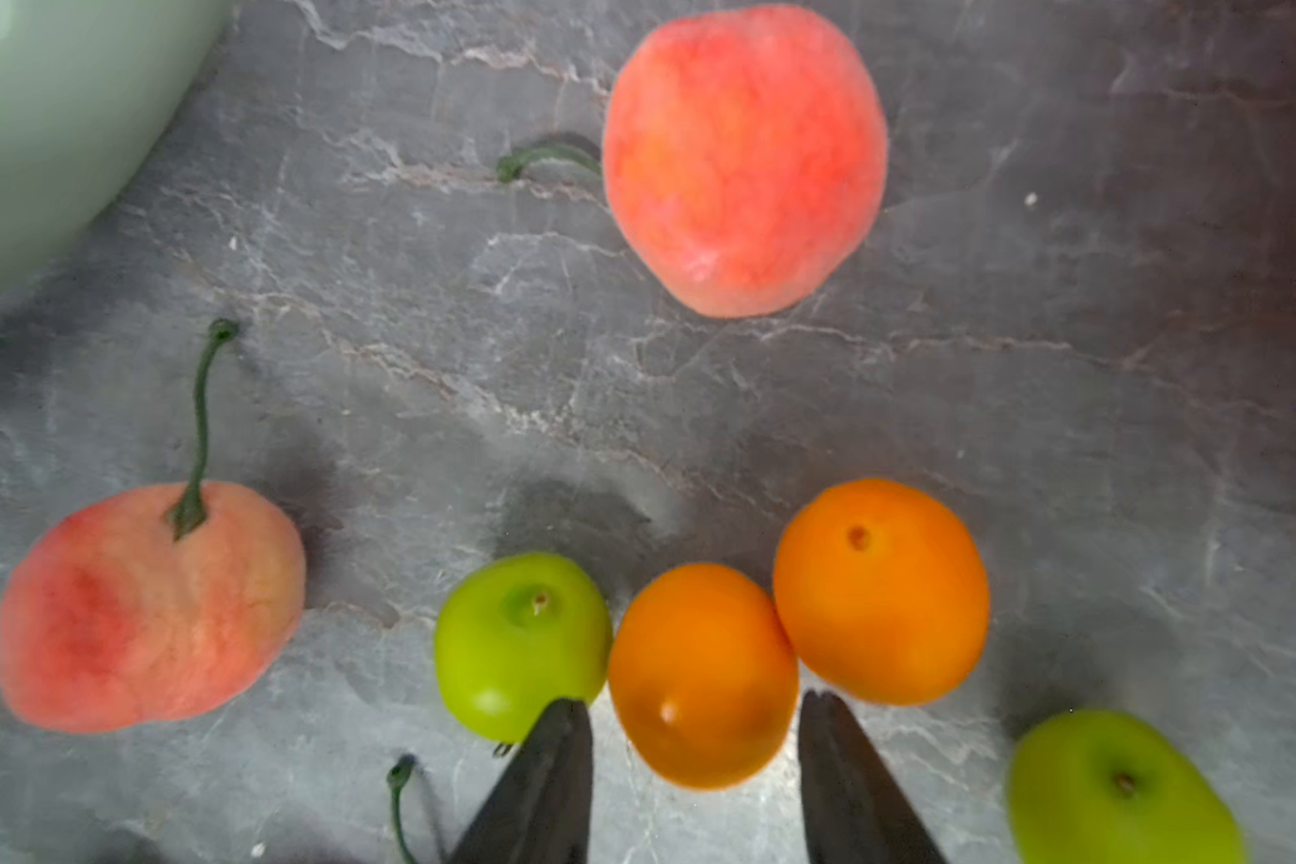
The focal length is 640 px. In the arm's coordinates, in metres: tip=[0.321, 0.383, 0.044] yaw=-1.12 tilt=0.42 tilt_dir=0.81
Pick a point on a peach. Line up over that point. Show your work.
Peach: pixel (156, 598)
Where the gripper would land: (690, 708)
Error right in the image ≈ -0.085 m
Error up in the image ≈ 0.015 m
Image right, in the arm's axes = (cos(yaw), sin(yaw)) = (cos(-1.12), sin(-1.12)) = (0.436, -0.900)
Image up, in the arm's axes = (-sin(yaw), cos(yaw)) = (0.900, 0.436)
Move = error right × image right + error up × image up = -0.085 × (0.436, -0.900) + 0.015 × (0.900, 0.436) = (-0.024, 0.083) m
Target = tip + move = (0.321, 0.383) + (-0.024, 0.083) = (0.297, 0.466) m
Distance to move = √((-0.024)² + 0.083²) = 0.086 m
Lined up already (within 0.02 m)? 0.086 ≥ 0.02, so no
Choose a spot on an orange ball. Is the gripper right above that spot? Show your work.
Orange ball: pixel (879, 570)
Where the gripper would land: (690, 708)
Error right in the image ≈ 0.027 m
Error up in the image ≈ 0.022 m
Image right, in the arm's axes = (cos(yaw), sin(yaw)) = (cos(-1.12), sin(-1.12)) = (0.436, -0.900)
Image up, in the arm's axes = (-sin(yaw), cos(yaw)) = (0.900, 0.436)
Move = error right × image right + error up × image up = 0.027 × (0.436, -0.900) + 0.022 × (0.900, 0.436) = (0.032, -0.015) m
Target = tip + move = (0.321, 0.383) + (0.032, -0.015) = (0.353, 0.368) m
Distance to move = √(0.032² + (-0.015)²) = 0.035 m
Lined up (within 0.02 m)? 0.035 ≥ 0.02, so no
